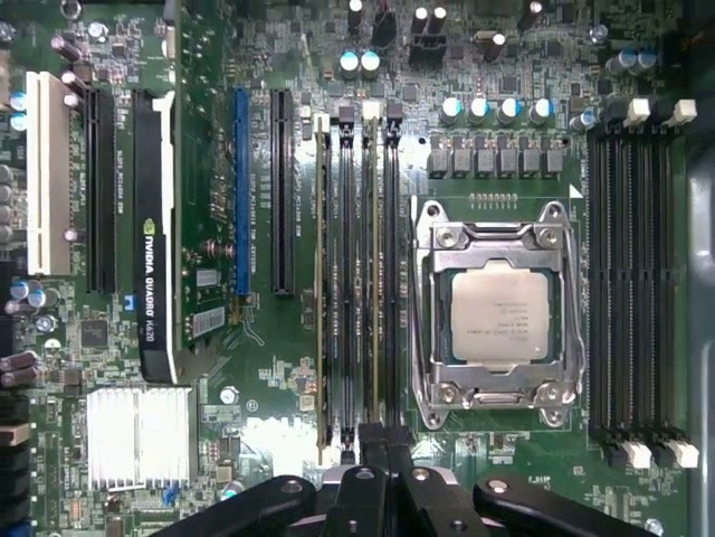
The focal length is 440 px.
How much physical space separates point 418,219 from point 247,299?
8.5 cm

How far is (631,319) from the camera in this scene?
201mm

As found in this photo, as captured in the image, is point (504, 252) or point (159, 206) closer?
point (159, 206)

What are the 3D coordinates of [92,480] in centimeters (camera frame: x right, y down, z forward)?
(-11.5, 9.0, 19.2)

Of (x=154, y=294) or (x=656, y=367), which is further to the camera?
(x=656, y=367)

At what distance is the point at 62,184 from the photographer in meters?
0.193

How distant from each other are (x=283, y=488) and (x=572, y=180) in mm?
180

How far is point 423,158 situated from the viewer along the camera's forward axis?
0.662ft

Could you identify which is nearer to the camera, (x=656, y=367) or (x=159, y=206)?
(x=159, y=206)

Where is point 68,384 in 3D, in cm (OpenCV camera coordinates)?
(-12.9, 4.9, 19.8)

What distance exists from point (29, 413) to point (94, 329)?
4.9 cm

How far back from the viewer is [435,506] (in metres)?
0.093

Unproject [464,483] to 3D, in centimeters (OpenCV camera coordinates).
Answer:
(5.0, 9.5, 20.1)

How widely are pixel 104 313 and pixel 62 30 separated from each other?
0.130m

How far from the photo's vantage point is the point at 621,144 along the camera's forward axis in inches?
7.81

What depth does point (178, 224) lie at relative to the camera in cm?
13.0

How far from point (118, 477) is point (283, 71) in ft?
0.640

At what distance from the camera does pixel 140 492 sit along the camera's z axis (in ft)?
0.657

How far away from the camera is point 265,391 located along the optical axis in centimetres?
20.1

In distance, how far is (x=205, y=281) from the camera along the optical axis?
150 millimetres

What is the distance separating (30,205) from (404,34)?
180 millimetres
